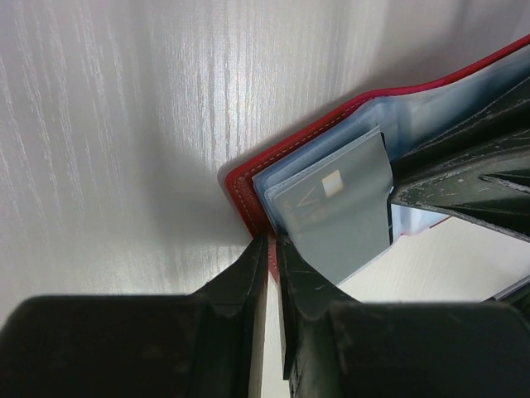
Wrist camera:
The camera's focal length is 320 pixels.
1. Tell me how far into the scene the grey credit card sits, measured from the camera.
A. 3.6 cm B. 7.1 cm C. 27.7 cm D. 14.1 cm
D
2. From the jaws, how far left or right is the grey credit card?
A. left: 2.7 cm B. right: 2.7 cm
B
